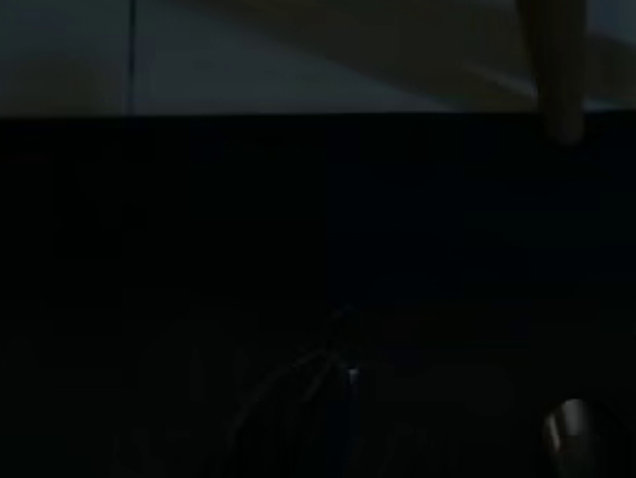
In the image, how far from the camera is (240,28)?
2.240 feet

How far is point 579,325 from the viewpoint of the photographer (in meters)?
0.617

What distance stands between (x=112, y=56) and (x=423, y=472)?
1.292 ft

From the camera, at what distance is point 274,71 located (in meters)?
0.674

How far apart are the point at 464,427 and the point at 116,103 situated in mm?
360

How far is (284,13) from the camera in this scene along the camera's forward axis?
677 millimetres

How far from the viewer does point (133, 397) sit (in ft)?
2.197

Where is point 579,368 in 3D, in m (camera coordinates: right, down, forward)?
(0.193, 0.095, 0.615)

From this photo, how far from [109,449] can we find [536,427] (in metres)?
0.315

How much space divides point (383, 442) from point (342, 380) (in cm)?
53.9

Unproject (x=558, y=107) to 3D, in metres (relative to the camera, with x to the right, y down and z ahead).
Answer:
(0.162, -0.089, 0.569)

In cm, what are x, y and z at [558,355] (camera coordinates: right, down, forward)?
(17.7, 8.6, 61.8)

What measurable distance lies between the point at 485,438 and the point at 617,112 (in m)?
0.263

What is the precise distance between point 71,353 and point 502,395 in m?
0.322

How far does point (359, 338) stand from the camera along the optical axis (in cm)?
64.4

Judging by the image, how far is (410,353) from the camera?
637mm

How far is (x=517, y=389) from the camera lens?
621mm

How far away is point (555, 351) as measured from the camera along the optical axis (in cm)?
61.9
